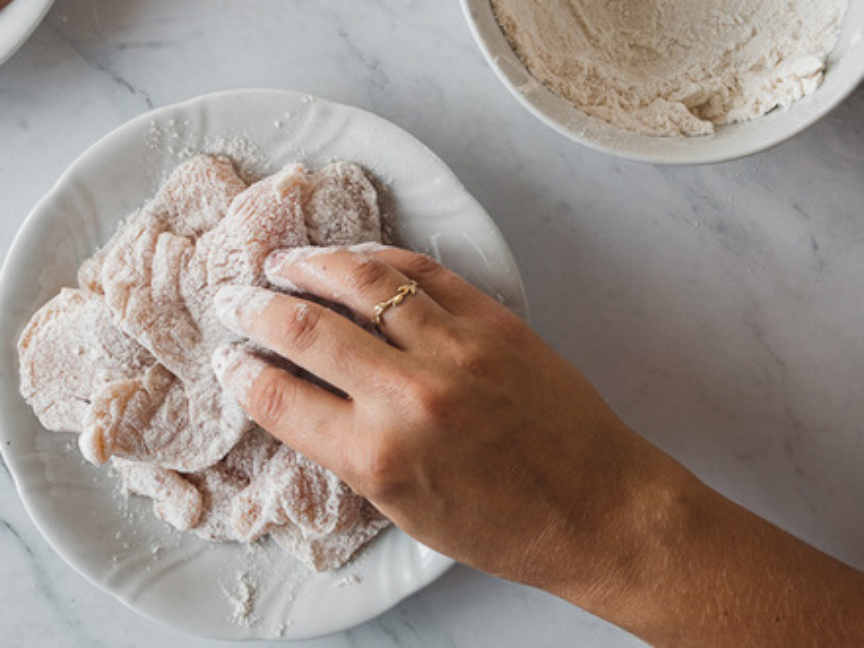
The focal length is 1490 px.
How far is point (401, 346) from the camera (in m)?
0.52
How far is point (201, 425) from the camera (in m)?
0.56
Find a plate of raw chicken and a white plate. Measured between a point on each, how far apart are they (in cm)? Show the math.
Plate of raw chicken: at (99, 350), depth ≈ 56.9 cm
White plate: at (87, 487), depth ≈ 59.1 cm
Offset in the image plane ≈ 5.7 cm
Depth offset = 59.1 - 56.9 = 2.2 cm
Distance = sqrt(offset in the image plane^2 + depth offset^2) = sqrt(5.7^2 + 2.2^2) = 6.1 cm
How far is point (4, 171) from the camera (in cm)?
62.1
